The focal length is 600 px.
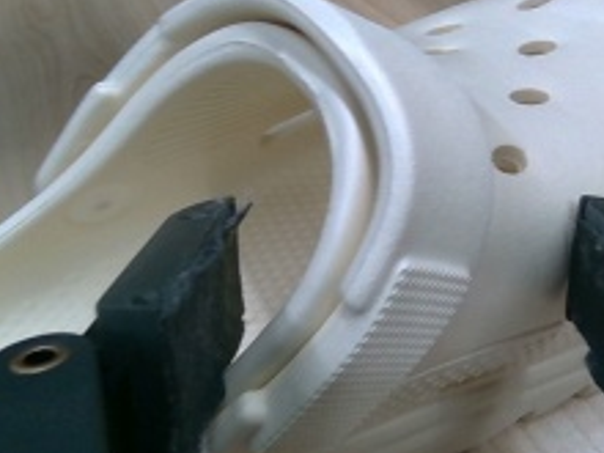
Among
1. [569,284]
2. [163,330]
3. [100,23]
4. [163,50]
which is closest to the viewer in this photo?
[163,330]

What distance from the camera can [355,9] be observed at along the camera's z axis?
0.817 ft

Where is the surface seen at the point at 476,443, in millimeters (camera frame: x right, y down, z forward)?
(42, 52, 142)

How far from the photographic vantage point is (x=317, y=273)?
3.15 inches

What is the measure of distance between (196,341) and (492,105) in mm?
61

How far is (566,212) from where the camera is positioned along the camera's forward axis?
9.1 centimetres

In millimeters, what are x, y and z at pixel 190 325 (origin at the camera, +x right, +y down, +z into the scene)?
(-13, 12, 75)

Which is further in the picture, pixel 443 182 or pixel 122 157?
pixel 122 157

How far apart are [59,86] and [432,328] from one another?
23.0 cm

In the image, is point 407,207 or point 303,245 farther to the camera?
point 303,245

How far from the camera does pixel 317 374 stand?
93 millimetres

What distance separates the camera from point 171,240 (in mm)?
87

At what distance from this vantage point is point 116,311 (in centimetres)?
6.9

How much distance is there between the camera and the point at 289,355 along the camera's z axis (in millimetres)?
87

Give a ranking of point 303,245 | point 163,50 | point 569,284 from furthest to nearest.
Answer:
point 303,245, point 163,50, point 569,284

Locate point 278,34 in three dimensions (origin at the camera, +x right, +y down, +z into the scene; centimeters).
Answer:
(-0.4, -3.6, 11.2)

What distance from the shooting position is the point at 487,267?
86 millimetres

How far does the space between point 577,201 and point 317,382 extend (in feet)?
0.163

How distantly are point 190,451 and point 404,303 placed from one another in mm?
36

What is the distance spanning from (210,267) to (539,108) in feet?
0.200

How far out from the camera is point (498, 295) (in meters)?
0.089

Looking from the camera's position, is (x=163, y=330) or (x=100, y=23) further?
(x=100, y=23)

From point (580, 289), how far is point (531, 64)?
46 millimetres
